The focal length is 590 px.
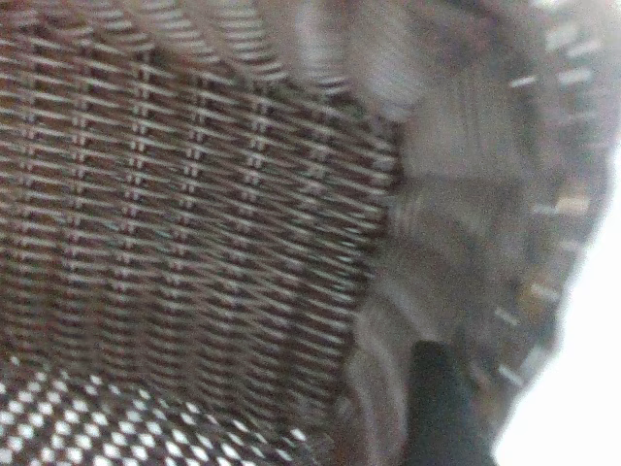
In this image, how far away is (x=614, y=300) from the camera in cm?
22.0

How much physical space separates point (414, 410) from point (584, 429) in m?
0.17

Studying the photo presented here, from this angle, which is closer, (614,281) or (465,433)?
(465,433)

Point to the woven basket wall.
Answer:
(193, 223)

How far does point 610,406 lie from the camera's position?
0.764 ft

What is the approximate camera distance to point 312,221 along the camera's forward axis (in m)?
0.22

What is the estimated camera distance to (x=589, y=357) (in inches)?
9.01

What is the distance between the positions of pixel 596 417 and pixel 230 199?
168 millimetres

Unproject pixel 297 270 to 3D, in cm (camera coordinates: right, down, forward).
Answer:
(-0.3, 1.3, 22.8)

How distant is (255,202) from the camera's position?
22.5cm

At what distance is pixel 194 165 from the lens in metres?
0.22

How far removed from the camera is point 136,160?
227mm

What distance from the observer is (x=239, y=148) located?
22.1cm

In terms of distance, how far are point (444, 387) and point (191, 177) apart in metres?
0.15

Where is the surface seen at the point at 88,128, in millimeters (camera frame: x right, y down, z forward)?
(-83, -42, 227)
